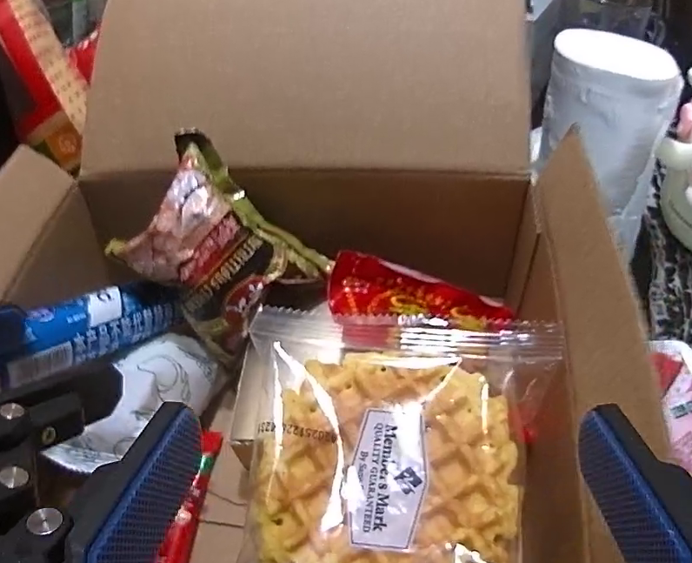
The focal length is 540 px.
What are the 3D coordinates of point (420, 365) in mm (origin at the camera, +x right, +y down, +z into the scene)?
(23, 27, 166)

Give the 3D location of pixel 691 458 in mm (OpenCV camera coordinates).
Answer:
(160, 86, 204)

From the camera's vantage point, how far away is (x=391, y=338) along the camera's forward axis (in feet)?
0.576

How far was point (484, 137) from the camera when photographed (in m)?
0.226

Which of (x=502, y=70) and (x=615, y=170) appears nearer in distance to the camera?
(x=502, y=70)

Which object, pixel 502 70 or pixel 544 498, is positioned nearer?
pixel 544 498

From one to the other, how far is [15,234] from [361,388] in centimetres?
18.1

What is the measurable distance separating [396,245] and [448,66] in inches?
3.62

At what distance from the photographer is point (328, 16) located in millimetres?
235

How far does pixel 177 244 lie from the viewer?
218 mm

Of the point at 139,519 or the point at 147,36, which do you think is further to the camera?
the point at 147,36

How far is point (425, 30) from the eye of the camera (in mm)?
228

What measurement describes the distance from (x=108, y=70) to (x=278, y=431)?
21.3cm

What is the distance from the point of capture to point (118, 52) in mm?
253

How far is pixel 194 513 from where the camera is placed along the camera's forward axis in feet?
0.729

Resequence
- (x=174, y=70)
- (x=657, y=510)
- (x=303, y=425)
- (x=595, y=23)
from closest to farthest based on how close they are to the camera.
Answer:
(x=657, y=510), (x=303, y=425), (x=174, y=70), (x=595, y=23)

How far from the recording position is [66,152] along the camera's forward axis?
0.284 metres

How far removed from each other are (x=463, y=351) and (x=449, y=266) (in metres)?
0.112

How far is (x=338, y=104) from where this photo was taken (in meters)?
0.235

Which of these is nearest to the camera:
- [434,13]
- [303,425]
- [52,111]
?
[303,425]

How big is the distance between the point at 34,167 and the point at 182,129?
0.082 meters

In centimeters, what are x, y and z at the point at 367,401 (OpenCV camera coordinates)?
(0.6, 3.6, 16.0)

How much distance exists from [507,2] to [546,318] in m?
0.150
